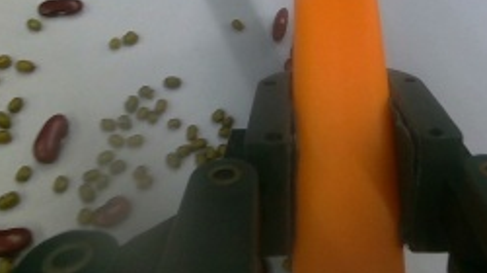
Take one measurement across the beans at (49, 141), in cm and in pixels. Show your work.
Actual span: about 1.6 cm
Edge pixels: (39, 162), (63, 115)
Apparent span = sqrt((63 - 39)^2 + (162 - 115)^2) = 53 px
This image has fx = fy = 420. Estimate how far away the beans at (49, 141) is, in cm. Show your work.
Distance from the camera = focal length * actual span / apparent span = 420 * 1.6 / 53 = 12.7 cm
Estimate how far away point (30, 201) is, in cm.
12.7
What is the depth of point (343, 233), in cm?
7.2
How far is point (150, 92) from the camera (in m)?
0.150
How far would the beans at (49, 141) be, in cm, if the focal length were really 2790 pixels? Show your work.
Distance from the camera = focal length * actual span / apparent span = 2790 * 1.6 / 53 = 84.2 cm
